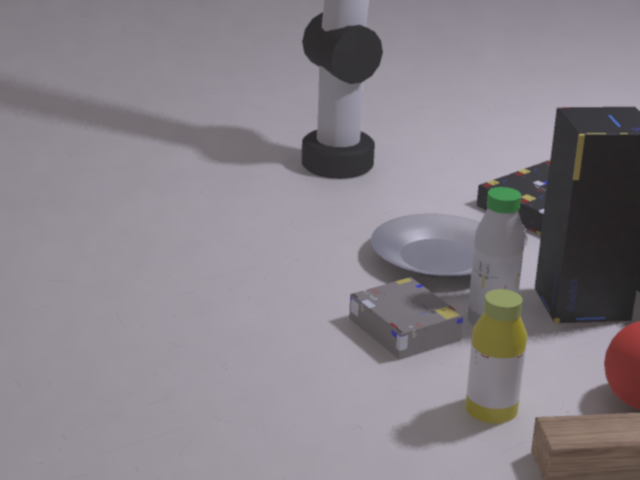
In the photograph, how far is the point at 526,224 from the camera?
1.336 metres

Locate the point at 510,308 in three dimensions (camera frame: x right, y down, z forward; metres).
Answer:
(0.152, 0.055, 0.960)

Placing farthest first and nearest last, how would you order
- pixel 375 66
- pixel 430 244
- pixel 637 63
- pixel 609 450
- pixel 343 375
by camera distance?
pixel 637 63 > pixel 375 66 > pixel 430 244 > pixel 343 375 > pixel 609 450

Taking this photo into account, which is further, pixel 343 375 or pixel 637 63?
pixel 637 63

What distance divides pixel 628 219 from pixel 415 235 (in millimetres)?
263

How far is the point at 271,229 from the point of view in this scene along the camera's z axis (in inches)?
51.89

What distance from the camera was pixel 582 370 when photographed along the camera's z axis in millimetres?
1078

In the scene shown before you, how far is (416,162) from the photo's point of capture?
1501 millimetres

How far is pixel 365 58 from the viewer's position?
139.5 cm

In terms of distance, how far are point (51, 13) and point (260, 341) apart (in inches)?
44.32

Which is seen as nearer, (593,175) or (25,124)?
(593,175)

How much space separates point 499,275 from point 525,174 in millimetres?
326

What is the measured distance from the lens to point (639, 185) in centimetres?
109.5

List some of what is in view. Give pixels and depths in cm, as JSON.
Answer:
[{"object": "bottle", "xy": [496, 249], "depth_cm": 109.8}]

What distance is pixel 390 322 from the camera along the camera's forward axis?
1.089 m

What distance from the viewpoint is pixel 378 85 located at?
1759mm

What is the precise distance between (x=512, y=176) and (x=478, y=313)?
12.27 inches

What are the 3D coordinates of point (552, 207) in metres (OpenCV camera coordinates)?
(0.222, -0.031, 1.147)
